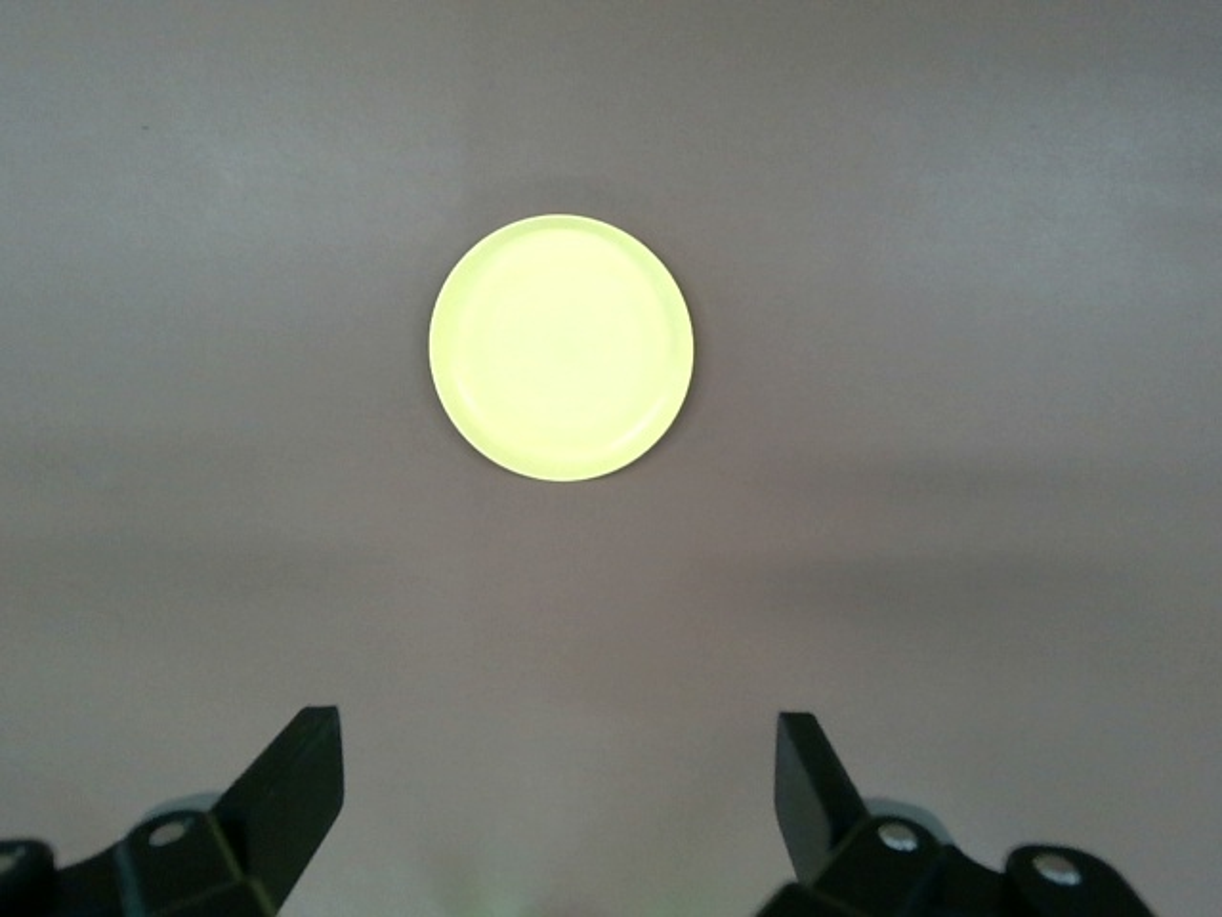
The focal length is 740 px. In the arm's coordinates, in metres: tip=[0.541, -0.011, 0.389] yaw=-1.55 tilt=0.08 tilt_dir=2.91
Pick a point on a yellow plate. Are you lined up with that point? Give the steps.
Yellow plate: pixel (562, 348)
Going straight down, the gripper lands at: (606, 441)
Offset right in the picture ≈ -0.031 m
Offset up in the picture ≈ 0.067 m
Picture right, in the arm's axes = (cos(yaw), sin(yaw)) = (cos(-1.55), sin(-1.55)) = (0.021, -1.000)
Picture up, in the arm's axes = (-sin(yaw), cos(yaw)) = (1.000, 0.021)
Move = offset right × picture right + offset up × picture up = -0.031 × (0.021, -1.000) + 0.067 × (1.000, 0.021) = (0.066, 0.032) m
Target = tip + move = (0.541, -0.011) + (0.066, 0.032) = (0.607, 0.021) m
Distance to move = √(0.066² + 0.032²) = 0.073 m
Lined up (within 0.02 m)? 0.073 ≥ 0.02, so no
